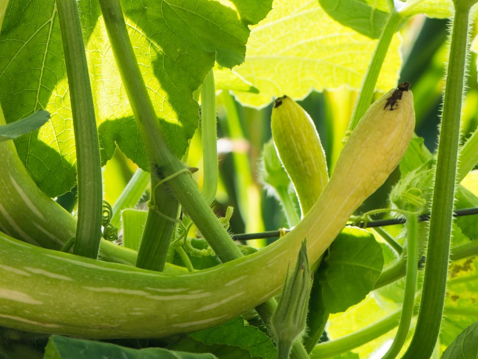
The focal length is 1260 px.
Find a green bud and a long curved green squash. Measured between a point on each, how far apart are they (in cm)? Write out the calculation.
Green bud: pixel (293, 302), depth ≈ 71.2 cm
Long curved green squash: pixel (91, 285), depth ≈ 75.0 cm
Gap across the image ≈ 11.3 cm
Depth gap = 75.0 - 71.2 = 3.8 cm
Total distance = sqrt(gap across the image^2 + depth gap^2) = sqrt(11.3^2 + 3.8^2) = 11.9 cm
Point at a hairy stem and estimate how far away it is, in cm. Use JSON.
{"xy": [69, 38], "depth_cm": 76.0}
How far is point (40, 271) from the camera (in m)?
0.755
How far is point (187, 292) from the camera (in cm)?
75.7
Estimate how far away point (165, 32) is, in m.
0.905
